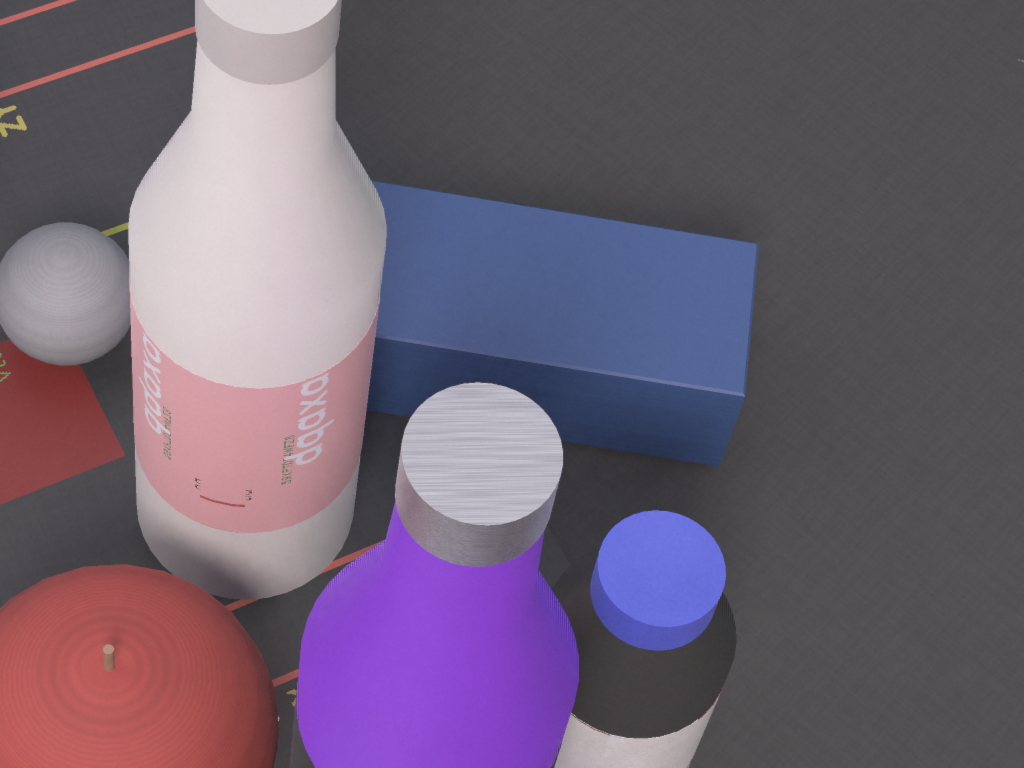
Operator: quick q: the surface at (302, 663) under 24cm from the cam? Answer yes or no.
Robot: No
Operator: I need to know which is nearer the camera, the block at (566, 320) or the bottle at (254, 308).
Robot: The bottle
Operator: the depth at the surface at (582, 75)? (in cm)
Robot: 83.3cm
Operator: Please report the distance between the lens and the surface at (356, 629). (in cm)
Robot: 54.6cm
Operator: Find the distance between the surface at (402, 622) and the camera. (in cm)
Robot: 53.1cm
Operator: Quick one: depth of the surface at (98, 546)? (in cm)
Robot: 73.2cm
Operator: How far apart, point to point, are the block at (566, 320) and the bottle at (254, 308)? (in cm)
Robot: 15.0cm
